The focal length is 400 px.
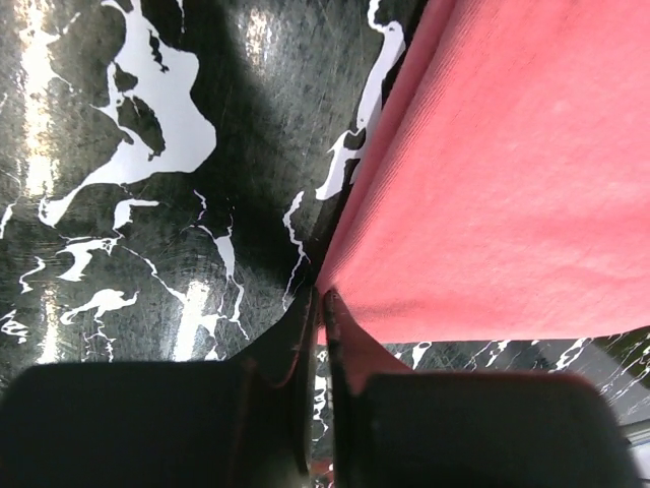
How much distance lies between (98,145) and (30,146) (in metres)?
0.013

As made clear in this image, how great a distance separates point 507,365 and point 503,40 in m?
0.220

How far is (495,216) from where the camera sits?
0.143 meters

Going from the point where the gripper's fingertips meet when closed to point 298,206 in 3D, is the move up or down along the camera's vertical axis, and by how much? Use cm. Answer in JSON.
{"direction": "up", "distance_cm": 3.2}

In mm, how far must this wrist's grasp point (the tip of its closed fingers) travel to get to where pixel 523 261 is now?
85

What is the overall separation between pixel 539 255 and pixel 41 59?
0.568 ft

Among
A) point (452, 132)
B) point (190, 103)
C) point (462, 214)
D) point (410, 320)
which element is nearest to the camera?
point (190, 103)

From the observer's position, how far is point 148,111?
0.092m

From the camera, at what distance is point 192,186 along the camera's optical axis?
108 millimetres

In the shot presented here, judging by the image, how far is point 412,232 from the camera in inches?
5.43

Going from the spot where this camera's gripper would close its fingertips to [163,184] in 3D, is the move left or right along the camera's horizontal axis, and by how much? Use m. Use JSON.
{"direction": "left", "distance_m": 0.042}

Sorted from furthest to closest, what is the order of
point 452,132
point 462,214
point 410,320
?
point 410,320
point 462,214
point 452,132

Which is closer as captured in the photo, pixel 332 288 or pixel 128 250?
pixel 128 250

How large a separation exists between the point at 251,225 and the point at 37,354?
81 millimetres

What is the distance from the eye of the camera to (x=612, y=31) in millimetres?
113

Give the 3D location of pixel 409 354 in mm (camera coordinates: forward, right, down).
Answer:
(85, 18, 23)

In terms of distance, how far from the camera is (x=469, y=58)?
0.106m

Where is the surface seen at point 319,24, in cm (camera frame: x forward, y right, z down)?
(9.3, -0.2, -5.3)

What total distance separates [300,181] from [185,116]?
3.7 cm

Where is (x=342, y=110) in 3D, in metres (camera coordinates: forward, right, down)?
(0.109, 0.004, -0.038)

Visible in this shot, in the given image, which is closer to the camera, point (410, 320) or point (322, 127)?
point (322, 127)

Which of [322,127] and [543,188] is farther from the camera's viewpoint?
[543,188]

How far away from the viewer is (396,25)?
9.9 cm

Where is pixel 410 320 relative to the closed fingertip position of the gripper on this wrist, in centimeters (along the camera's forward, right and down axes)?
(1.7, 3.7, 1.1)

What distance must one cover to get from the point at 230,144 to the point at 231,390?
0.252ft

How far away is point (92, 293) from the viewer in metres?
0.118

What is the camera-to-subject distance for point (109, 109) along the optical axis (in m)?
0.089
